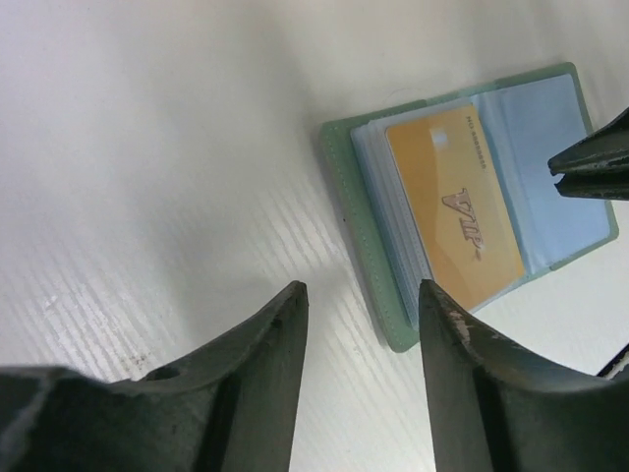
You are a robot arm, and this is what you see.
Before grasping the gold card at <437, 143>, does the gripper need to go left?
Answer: No
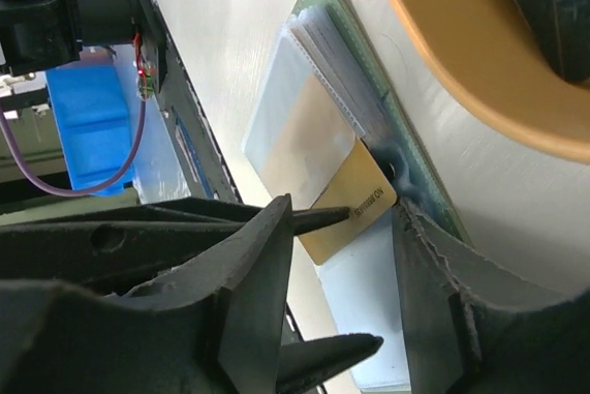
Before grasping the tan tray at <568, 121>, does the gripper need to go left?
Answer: No
